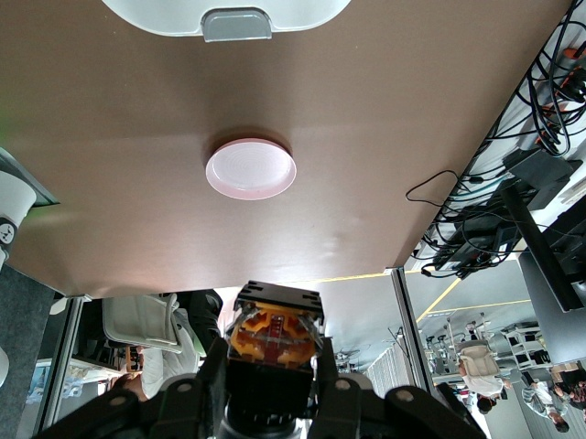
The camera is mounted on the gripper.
In this photo, of the point at (423,94) and the point at (193,261), the one closer to the camera is the point at (423,94).
The depth at the point at (229,351) is 0.138 m.
Out of the point at (444,98) and the point at (278,176), the one further from the camera is the point at (278,176).
The depth at the point at (37,107) is 0.566 m.
The range from the camera to the point at (558,203) is 1.030 m.
The real-world distance between the point at (193,261) and the point at (444,98) is approximately 0.828 m.
The actual distance between the point at (278,176) and the point at (423,94) is close to 0.327 m.
